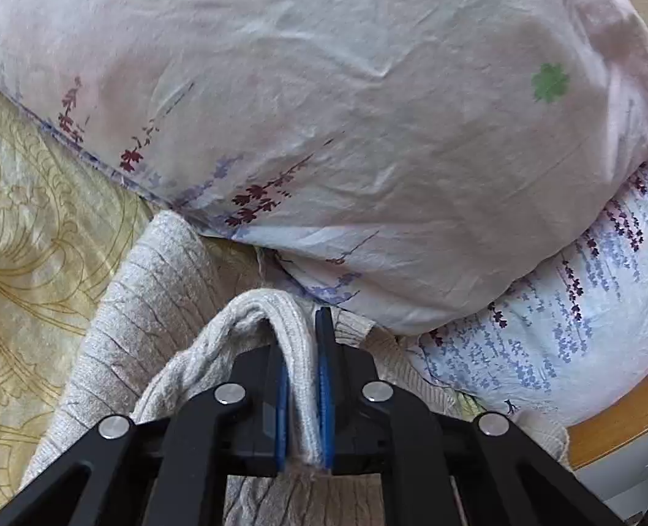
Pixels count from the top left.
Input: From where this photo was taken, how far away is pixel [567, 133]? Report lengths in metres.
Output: 0.166 m
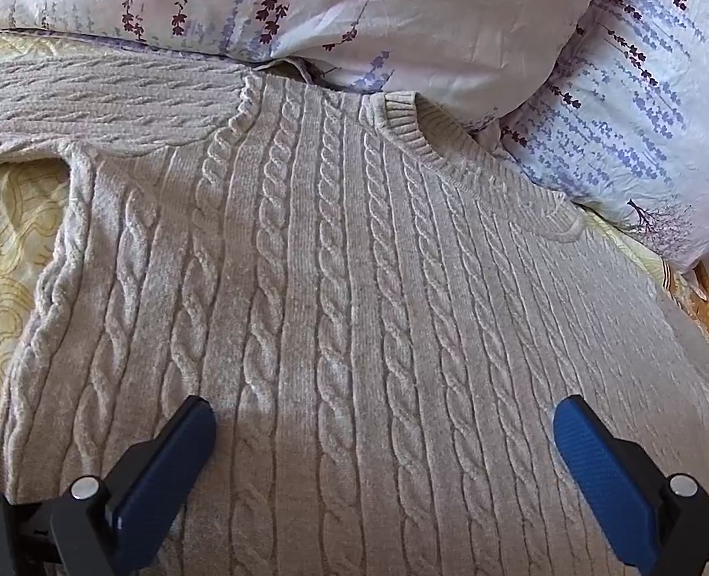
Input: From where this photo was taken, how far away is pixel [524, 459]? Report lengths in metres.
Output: 0.147 m
